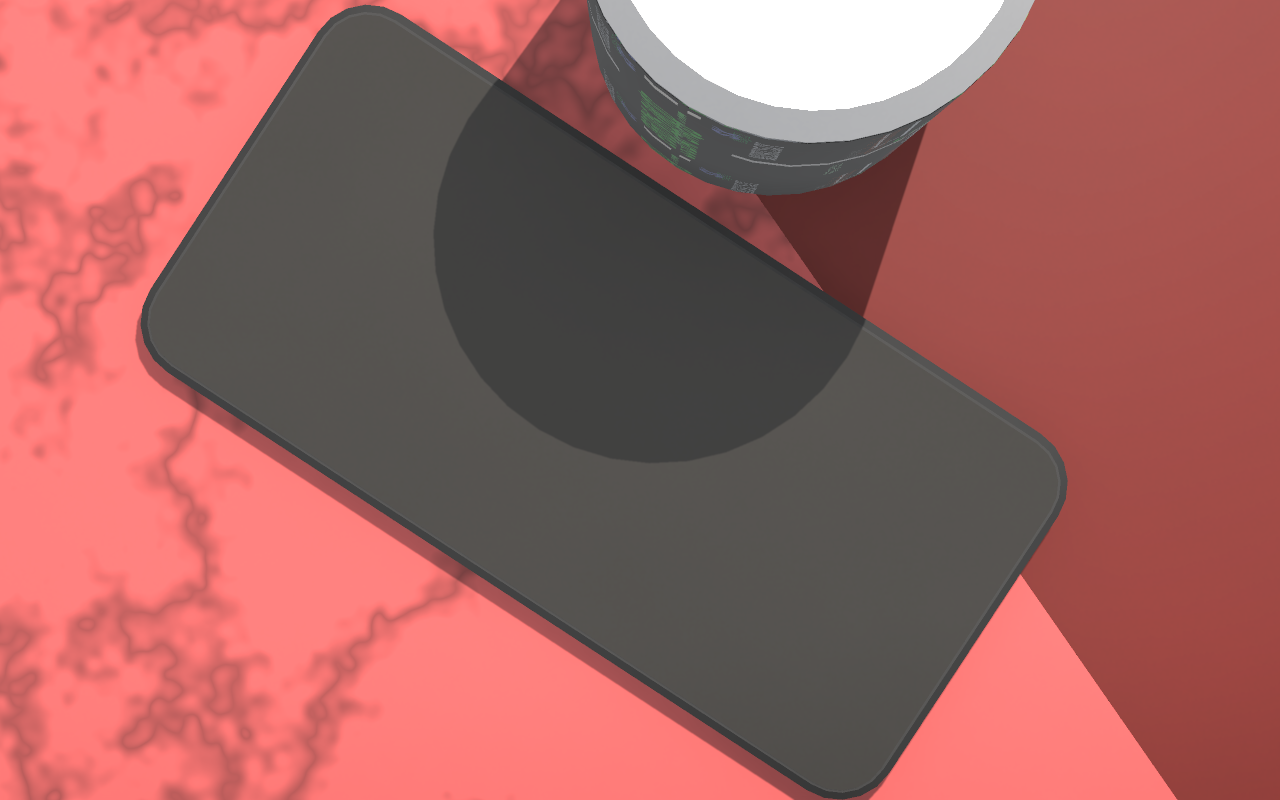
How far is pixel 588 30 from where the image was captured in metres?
0.477

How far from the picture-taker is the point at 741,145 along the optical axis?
1.248 feet

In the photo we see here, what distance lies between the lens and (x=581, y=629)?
1.542 ft

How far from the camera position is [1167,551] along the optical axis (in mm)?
478

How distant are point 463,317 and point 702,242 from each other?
4.5 centimetres

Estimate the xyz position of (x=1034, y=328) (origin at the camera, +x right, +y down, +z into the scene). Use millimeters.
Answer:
(72, -13, 478)

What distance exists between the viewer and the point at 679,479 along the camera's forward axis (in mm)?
470

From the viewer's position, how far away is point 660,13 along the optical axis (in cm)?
35.5

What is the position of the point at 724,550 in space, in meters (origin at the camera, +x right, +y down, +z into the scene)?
(0.015, 0.027, 0.470)

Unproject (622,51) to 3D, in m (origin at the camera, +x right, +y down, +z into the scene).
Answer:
(-0.002, -0.049, 0.367)

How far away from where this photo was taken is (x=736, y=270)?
46.9cm

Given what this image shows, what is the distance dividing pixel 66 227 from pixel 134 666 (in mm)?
81

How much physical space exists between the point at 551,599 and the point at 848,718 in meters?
0.058

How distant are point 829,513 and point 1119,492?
0.054 m

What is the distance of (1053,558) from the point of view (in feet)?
1.570

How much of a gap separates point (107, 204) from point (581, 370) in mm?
92

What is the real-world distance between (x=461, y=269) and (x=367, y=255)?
0.056 ft

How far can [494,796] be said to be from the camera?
47.9 cm
